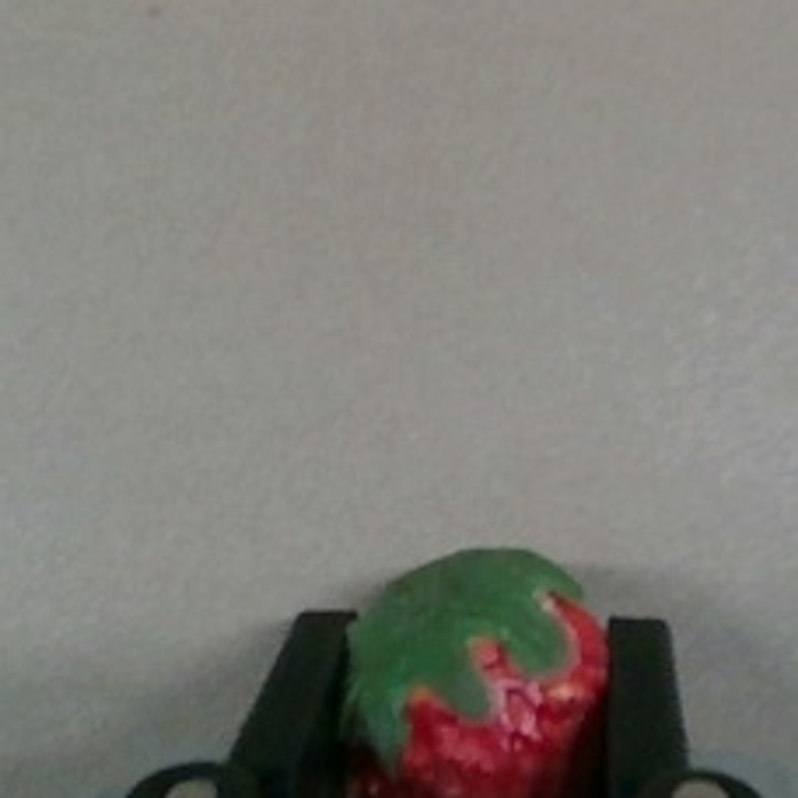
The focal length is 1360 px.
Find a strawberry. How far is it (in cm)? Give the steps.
Pixel: (474, 729)
Edges: (344, 710), (603, 717)
Size in the image = sqrt((603 - 344)^2 + (717 - 710)^2) = 259 px
Real size: about 2.6 cm
Distance = focal length * real size / size in the image = 1360 * 2.6 / 259 = 13.7 cm
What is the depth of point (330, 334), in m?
0.173
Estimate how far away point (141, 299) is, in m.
0.172
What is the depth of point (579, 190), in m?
0.180
